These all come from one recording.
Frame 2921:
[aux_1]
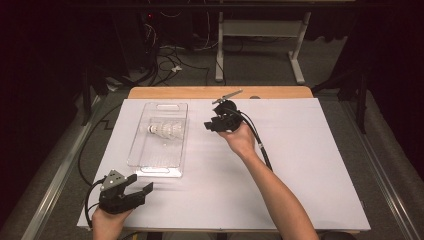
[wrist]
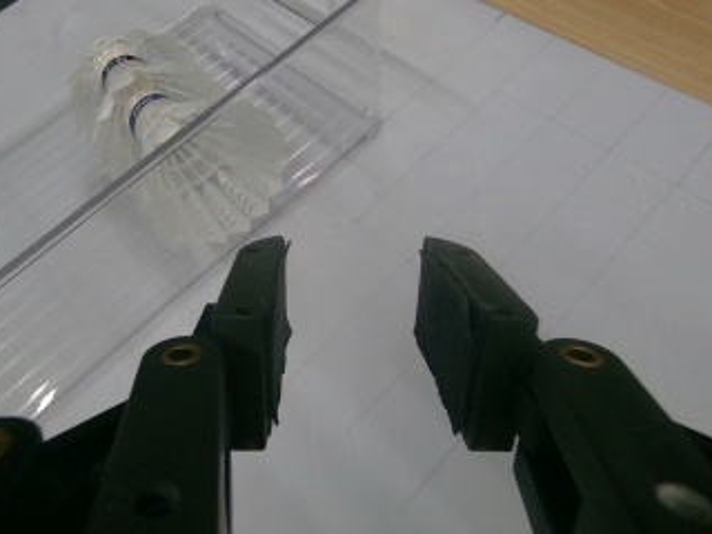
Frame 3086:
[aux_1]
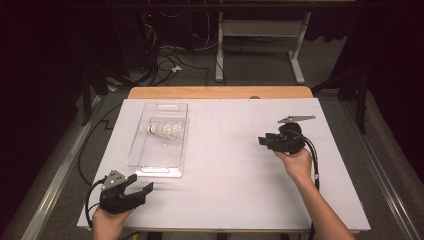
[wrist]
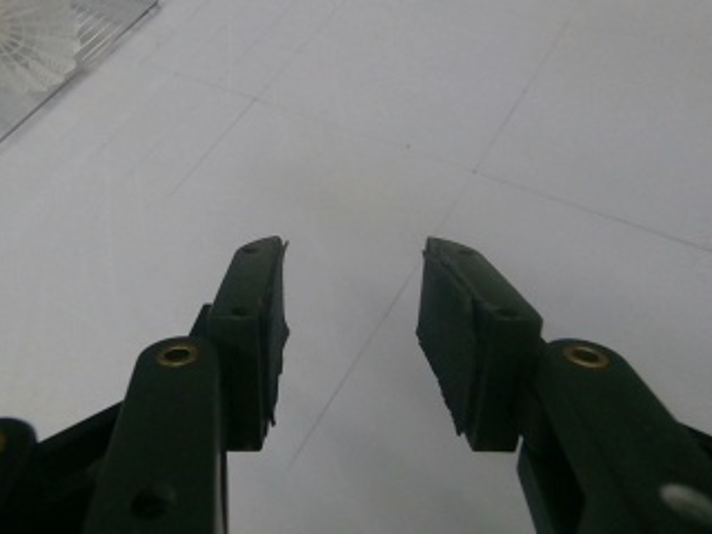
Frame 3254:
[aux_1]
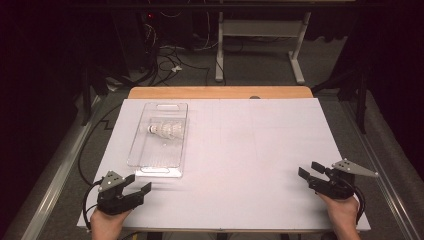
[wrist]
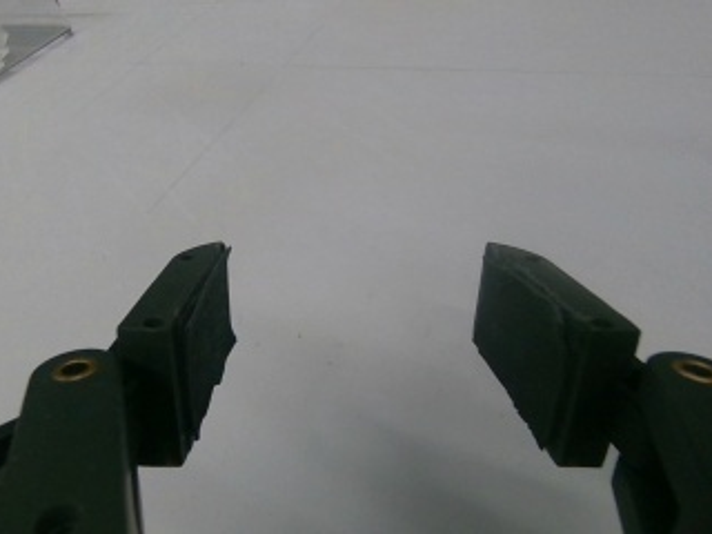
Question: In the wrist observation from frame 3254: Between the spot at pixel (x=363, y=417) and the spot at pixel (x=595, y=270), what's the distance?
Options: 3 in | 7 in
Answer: 3 in

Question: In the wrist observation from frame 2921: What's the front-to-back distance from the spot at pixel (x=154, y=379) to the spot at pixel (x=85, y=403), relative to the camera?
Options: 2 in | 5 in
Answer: 5 in

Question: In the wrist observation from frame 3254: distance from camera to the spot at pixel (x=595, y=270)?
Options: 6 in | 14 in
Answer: 6 in

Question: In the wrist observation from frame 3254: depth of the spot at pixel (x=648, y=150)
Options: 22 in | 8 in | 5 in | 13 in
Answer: 8 in

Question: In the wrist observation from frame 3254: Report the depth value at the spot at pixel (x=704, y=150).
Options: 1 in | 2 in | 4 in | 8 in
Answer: 8 in

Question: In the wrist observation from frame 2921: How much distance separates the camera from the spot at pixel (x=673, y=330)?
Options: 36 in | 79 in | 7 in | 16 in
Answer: 7 in

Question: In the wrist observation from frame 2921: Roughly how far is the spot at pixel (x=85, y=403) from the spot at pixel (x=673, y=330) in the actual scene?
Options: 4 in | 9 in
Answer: 9 in

